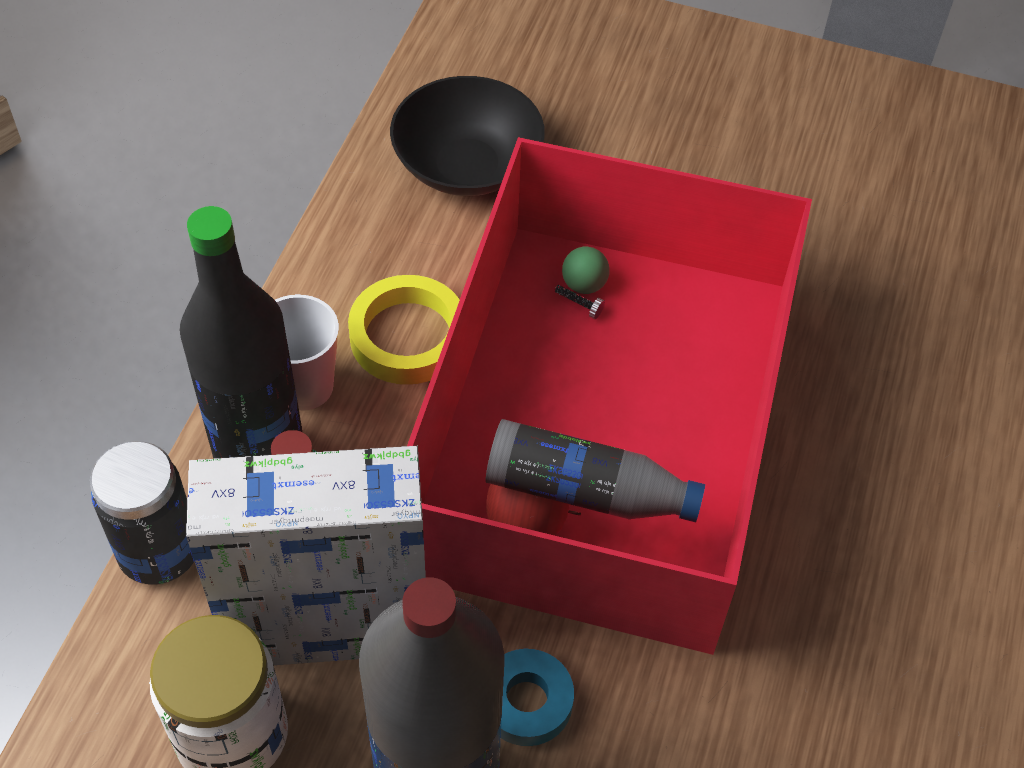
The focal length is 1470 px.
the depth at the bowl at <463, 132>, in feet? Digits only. 4.8
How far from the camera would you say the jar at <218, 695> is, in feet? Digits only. 3.2
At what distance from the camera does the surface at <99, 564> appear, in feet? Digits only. 7.0
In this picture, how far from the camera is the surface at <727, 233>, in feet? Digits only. 4.3
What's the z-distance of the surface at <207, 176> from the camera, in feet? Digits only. 8.4
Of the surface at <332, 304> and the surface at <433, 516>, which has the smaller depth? surface at <433, 516>
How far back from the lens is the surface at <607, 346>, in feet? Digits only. 4.3
